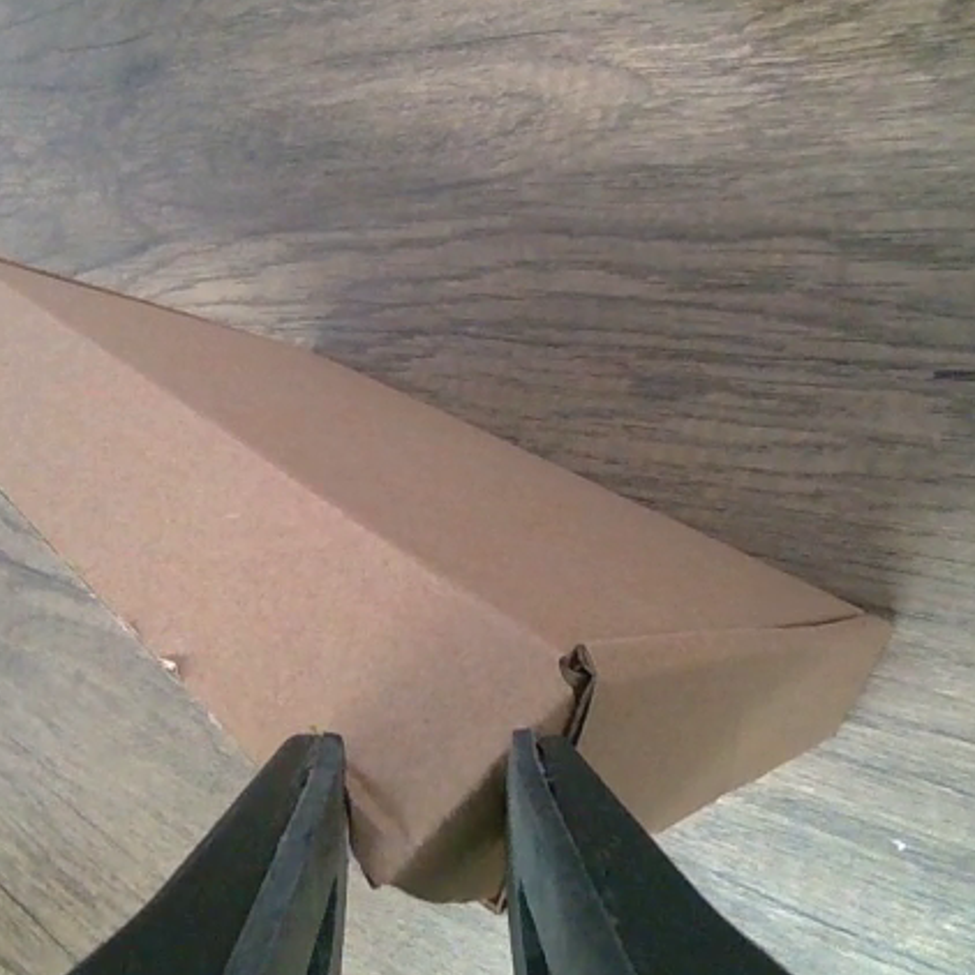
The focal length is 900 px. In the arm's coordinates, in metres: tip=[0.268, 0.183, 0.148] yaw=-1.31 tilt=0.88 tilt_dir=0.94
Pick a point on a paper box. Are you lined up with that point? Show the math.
Paper box: at (347, 562)
Where the gripper would land, going straight down: (426, 789)
Error right in the picture ~ -0.015 m
Error up in the picture ~ 0.026 m
Picture right, in the arm's axes = (cos(yaw), sin(yaw)) = (cos(-1.31), sin(-1.31)) = (0.258, -0.966)
Picture up, in the arm's axes = (-sin(yaw), cos(yaw)) = (0.966, 0.258)
Move = error right * picture right + error up * picture up = -0.015 * (0.258, -0.966) + 0.026 * (0.966, 0.258) = (0.021, 0.021) m
Target = tip + move = (0.268, 0.183) + (0.021, 0.021) = (0.289, 0.204) m
Length of the move = sqrt(0.021**2 + 0.021**2) = 0.030 m
Lined up (within 0.02 m)? 0.030 >= 0.02, so no
